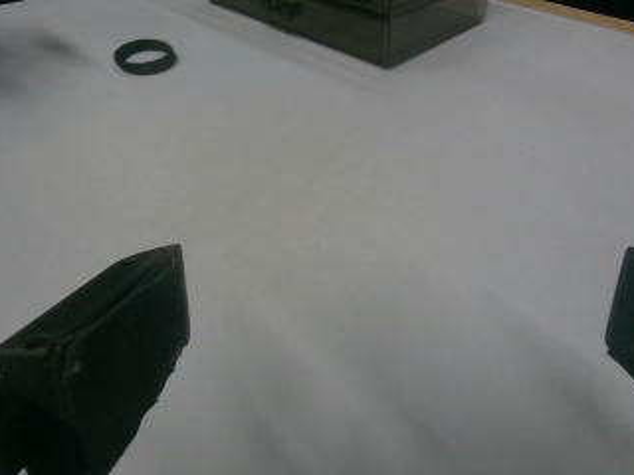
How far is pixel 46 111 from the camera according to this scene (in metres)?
0.292

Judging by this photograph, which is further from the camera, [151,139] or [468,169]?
[151,139]

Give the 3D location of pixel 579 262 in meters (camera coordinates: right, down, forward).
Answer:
(0.110, 0.010, 0.171)

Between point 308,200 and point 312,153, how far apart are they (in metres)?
0.040

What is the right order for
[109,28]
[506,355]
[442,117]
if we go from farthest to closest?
1. [109,28]
2. [442,117]
3. [506,355]

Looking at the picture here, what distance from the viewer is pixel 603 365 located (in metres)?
0.139

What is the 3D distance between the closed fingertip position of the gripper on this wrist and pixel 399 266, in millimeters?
69

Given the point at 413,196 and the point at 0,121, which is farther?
the point at 0,121

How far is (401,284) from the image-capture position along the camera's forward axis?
0.171m

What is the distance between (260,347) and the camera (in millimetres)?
157

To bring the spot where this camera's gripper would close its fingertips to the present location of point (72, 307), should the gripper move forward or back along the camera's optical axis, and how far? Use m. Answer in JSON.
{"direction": "back", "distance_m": 0.045}

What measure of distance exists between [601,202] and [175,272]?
0.199 metres

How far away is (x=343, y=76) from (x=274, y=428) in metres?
0.241

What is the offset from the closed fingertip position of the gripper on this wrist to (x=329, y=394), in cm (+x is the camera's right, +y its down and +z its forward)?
(-1.4, 4.6, 3.1)

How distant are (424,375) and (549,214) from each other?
104mm

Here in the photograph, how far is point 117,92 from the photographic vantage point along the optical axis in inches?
12.02

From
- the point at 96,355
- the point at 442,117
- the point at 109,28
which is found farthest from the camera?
the point at 109,28

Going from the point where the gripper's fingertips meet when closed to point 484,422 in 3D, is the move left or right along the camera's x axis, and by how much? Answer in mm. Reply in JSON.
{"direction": "right", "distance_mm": 34}

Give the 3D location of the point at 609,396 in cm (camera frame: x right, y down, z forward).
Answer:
(9.5, 5.2, 13.1)

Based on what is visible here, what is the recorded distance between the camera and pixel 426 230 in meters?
0.191

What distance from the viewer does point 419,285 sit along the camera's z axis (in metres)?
0.170

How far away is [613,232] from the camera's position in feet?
0.596

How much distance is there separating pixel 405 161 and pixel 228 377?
0.141m

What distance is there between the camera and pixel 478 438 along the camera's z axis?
12.7 centimetres

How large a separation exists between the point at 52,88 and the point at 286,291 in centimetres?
25.8

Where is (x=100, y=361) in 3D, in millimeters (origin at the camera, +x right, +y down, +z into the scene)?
(-31, 18, 64)

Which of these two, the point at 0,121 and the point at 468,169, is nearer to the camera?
the point at 468,169
